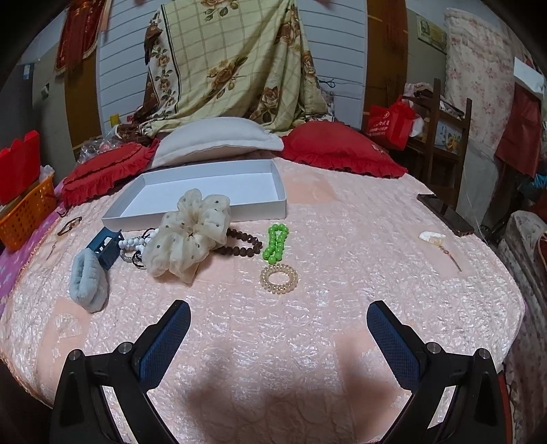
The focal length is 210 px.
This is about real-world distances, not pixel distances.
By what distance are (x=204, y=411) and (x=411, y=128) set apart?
142.1 cm

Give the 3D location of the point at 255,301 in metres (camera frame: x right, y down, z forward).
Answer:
(-0.021, 0.062, 0.215)

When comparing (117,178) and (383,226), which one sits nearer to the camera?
(383,226)

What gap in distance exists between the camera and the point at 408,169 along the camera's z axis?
1014 millimetres

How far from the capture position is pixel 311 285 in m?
0.232

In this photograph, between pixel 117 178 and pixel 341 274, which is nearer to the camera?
pixel 341 274

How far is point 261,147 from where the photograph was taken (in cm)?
51.8

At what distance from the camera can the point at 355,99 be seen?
1.086 m

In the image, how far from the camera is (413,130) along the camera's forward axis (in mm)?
919

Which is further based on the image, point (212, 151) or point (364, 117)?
point (364, 117)

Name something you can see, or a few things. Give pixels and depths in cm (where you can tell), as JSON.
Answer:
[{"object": "hairpin", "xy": [439, 244], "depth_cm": 28.8}, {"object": "green bead bracelet", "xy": [275, 242]}, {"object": "dark phone", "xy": [444, 213], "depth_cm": 36.5}, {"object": "clear coil hair tie", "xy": [279, 278]}, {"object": "grey fuzzy scrunchie", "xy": [87, 278]}, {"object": "brown bead bracelet", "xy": [244, 250]}]

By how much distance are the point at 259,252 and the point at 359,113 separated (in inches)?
54.09

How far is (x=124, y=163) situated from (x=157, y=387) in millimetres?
557

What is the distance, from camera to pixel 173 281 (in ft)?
0.756

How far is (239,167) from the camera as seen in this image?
0.472 metres

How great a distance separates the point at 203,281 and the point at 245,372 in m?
0.119

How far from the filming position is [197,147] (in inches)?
19.94

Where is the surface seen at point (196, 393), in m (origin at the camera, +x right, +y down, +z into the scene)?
(-0.066, 0.127, 0.135)
